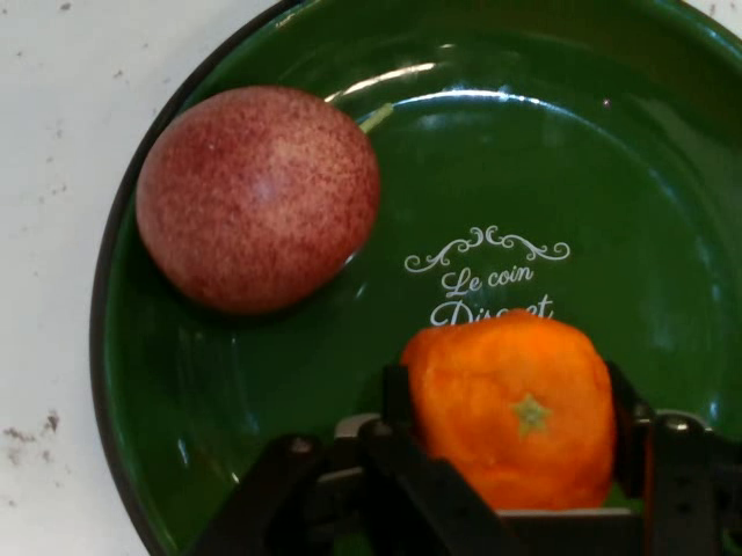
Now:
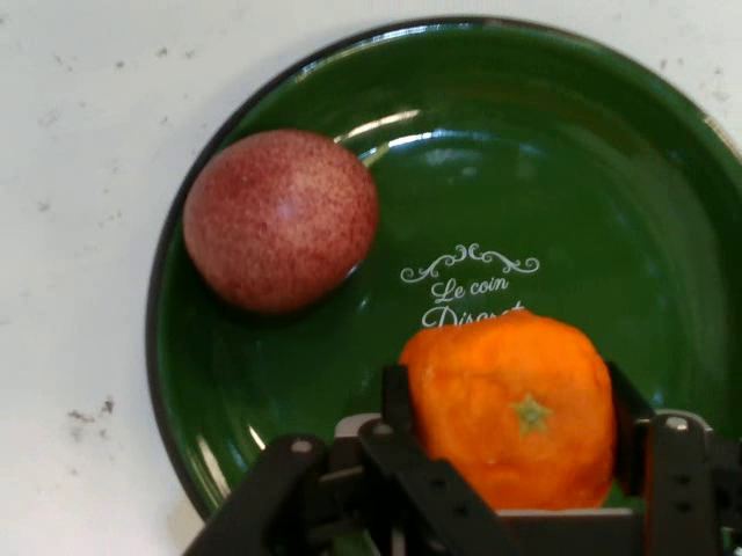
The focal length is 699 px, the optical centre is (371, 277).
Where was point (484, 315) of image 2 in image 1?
[503, 311]
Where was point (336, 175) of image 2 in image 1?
[329, 144]
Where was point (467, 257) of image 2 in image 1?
[484, 242]
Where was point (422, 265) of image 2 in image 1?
[431, 252]
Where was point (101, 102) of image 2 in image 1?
[42, 52]
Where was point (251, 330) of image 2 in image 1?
[224, 331]
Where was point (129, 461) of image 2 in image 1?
[78, 489]
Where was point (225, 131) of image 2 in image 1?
[190, 87]
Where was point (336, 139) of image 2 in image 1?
[328, 98]
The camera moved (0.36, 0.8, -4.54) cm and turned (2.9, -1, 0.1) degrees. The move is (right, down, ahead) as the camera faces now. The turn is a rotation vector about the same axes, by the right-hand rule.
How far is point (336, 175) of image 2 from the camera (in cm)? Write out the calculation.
Same point in image 1: (329, 144)
Lens distortion: small
With the camera's turn undone = (329, 144) rotated by (-2.9, 1, -0.1) degrees = (341, 181)
Disparity in y = 181 - 175 = 6 px, too small to triangulate
Depth by eye ≈ 22.8 cm
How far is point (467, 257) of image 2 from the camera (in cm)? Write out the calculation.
Same point in image 1: (484, 242)
Lens distortion: small
With the camera's turn undone = (484, 242) rotated by (-2.9, 1, -0.1) degrees = (496, 277)
Disparity in x = 496 - 467 = 29 px
Pixels from centre = 496 - 371 = 125 px
Depth = (focal length · move right - pixels from centre · move ahead) / disparity = (699 · 0.36 - 125 · (-4.54)) / 29 = (251.64 - (-567.5)) / 29 = 819.14 / 29 = 28.2 cm
